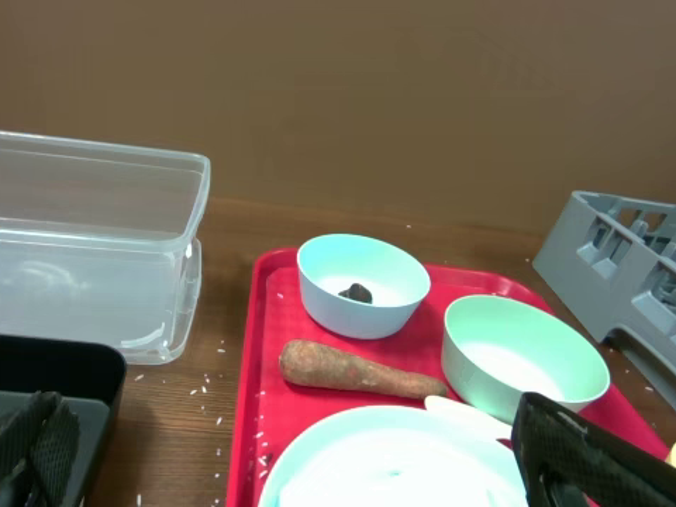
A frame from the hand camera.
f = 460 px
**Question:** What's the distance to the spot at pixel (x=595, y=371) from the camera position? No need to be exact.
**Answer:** about 36 cm

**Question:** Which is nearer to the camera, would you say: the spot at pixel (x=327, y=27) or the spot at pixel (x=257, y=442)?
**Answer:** the spot at pixel (x=257, y=442)

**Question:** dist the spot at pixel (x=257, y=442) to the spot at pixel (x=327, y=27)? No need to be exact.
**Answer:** about 45 cm

